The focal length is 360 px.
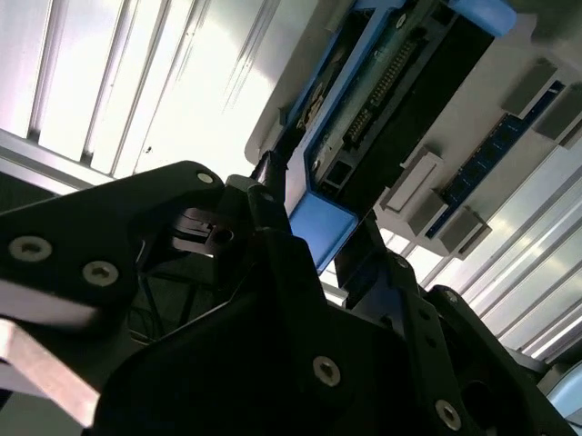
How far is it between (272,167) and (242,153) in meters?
0.147

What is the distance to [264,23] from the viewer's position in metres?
0.239

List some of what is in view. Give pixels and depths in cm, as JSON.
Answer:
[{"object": "disk", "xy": [373, 100], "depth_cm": 11.6}]

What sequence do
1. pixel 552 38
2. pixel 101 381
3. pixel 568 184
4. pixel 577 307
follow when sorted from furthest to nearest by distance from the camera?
pixel 577 307, pixel 568 184, pixel 552 38, pixel 101 381

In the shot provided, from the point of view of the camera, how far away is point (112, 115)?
0.879 feet

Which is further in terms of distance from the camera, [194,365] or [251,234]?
[251,234]

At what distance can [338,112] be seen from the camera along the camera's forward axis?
0.140 m

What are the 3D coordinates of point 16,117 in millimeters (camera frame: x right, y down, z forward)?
(-204, -74, 267)

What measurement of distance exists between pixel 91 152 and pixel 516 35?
0.929 ft

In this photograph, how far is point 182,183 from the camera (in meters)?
0.097

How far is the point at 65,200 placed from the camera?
0.075 m

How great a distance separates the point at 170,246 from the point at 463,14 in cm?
10.1

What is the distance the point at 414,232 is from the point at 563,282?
189 mm

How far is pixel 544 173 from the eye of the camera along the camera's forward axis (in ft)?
0.970

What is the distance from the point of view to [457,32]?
0.101 metres

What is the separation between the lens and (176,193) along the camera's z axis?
3.65 inches

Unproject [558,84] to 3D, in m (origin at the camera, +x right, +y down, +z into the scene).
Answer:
(0.174, -0.086, 0.231)

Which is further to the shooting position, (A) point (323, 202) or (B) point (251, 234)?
(A) point (323, 202)
